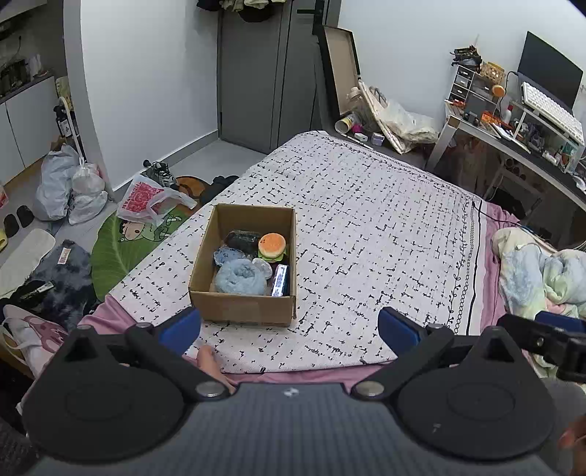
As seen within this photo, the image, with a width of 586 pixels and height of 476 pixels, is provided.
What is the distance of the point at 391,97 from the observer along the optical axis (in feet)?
3.78

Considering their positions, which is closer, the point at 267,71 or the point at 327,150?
the point at 327,150

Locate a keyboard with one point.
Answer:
(551, 112)

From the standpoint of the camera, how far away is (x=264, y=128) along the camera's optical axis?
1.66 meters

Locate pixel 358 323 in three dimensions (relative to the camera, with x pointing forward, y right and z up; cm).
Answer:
(44.5, 11.8, -13.8)

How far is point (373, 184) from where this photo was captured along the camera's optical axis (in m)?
0.75

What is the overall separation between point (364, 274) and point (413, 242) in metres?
0.17

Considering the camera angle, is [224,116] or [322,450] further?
[224,116]

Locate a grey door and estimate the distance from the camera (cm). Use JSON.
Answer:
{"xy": [264, 73], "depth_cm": 139.9}

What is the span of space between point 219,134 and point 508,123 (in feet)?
5.98

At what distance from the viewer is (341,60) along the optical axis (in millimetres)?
983

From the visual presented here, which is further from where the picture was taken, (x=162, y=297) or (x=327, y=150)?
(x=327, y=150)

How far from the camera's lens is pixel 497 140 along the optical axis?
26.07 inches

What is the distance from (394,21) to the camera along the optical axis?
0.88m

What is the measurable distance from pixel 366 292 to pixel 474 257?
33.9 centimetres

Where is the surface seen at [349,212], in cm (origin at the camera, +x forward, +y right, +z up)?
(65.0, 14.5, 7.7)

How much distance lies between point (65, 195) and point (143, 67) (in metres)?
0.79

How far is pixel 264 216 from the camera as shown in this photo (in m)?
0.52

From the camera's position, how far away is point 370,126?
1.05 meters
